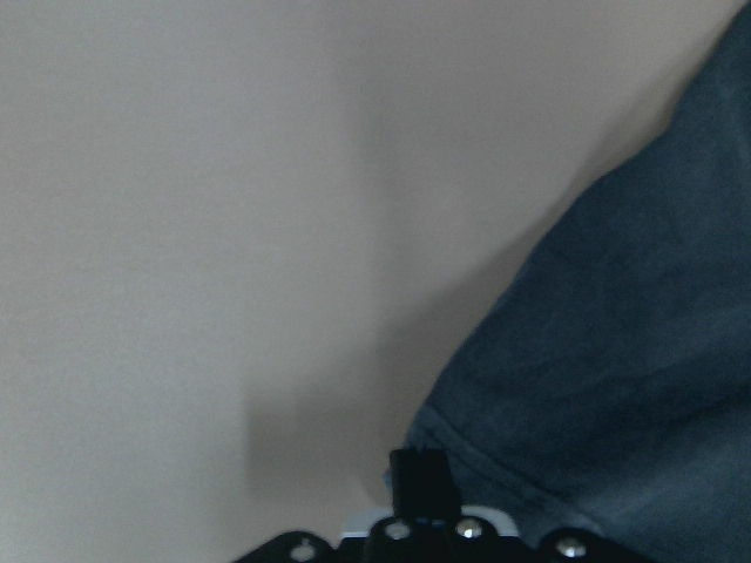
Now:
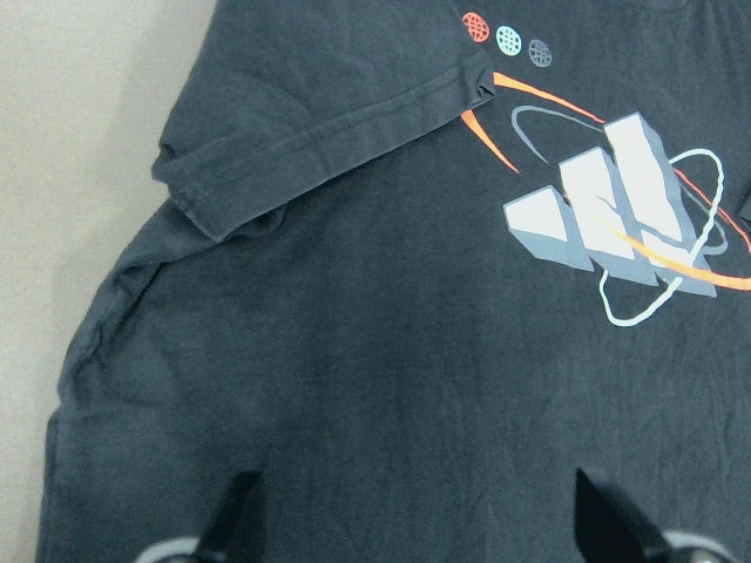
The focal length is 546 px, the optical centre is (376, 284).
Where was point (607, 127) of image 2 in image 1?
out of view
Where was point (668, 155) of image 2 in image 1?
out of view
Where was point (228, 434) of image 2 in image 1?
out of view
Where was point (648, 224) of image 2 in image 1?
out of view
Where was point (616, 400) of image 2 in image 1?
out of view
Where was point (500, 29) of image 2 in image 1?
out of view
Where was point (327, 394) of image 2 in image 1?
out of view
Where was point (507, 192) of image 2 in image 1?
out of view
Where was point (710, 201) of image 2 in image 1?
out of view
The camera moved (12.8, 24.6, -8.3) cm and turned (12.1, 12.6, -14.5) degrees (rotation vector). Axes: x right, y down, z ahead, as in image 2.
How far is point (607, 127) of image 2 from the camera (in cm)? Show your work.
Same point in image 1: out of view, so can't triangulate
Depth ~ 47.6 cm
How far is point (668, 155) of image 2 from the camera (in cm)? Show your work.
Same point in image 1: out of view, so can't triangulate
Depth ~ 50.7 cm
